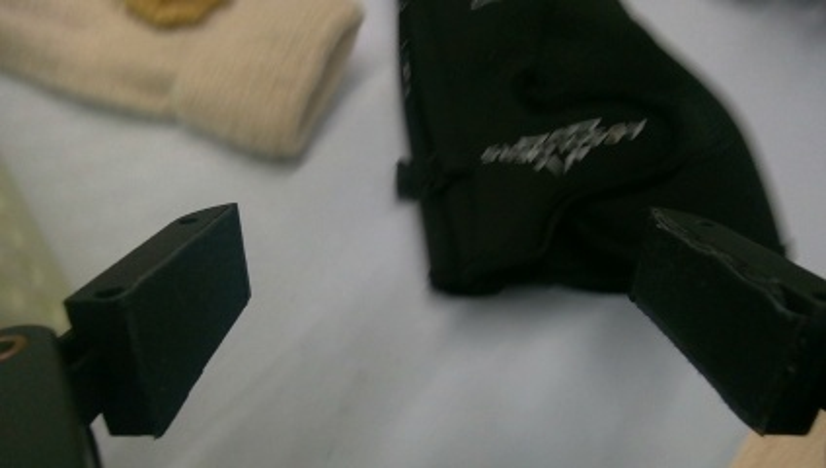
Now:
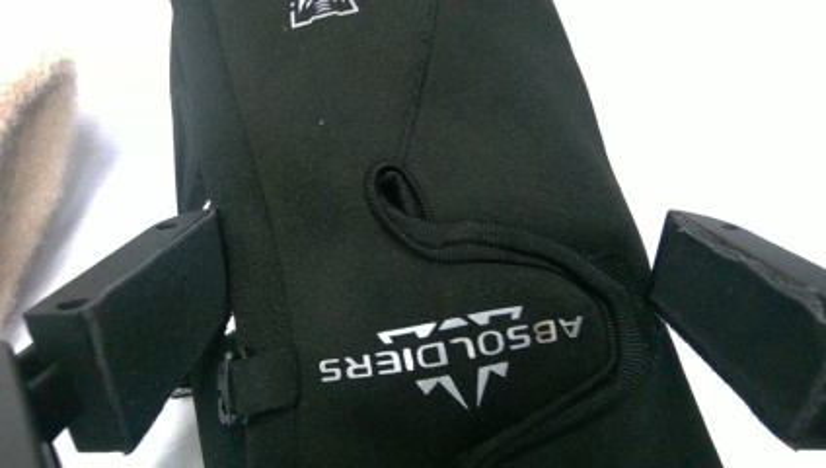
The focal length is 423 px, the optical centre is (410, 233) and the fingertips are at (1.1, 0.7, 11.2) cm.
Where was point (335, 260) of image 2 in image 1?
[496, 129]
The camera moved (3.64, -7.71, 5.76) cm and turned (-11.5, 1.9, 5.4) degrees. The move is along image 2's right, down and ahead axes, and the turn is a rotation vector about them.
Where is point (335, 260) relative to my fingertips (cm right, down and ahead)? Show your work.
Match in image 1: (496, 129)
Lens distortion: small
Corrected for the turn = (496, 129) rotated by (11.5, -1.9, -5.4) degrees = (472, 26)
Disparity in y = 26 - 260 = -234 px
Pixels from centre = 26 - 233 = -207 px
Depth = (focal length · move down - pixels from centre · move ahead) / disparity = (423 · (-7.71) - (-207) · 5.76) / (-234) = (-3261.33 - (-1192.32)) / (-234) = -2069.01 / (-234) = 8.8 cm
Right of the camera = (x - centre x) · depth / focal length = (335 - 410) · 8.8 / 423 = -1.6 cm
Down from the camera = (y - centre y) · depth / focal length = (260 - 233) · 8.8 / 423 = 0.6 cm
Offset = (right, down, depth) - fingertips = (-1.6, 0.6, 8.8) - (1.1, 0.7, 11.2) = (-2.7, -0.1, -2.4) cm
Between the fingers? maybe
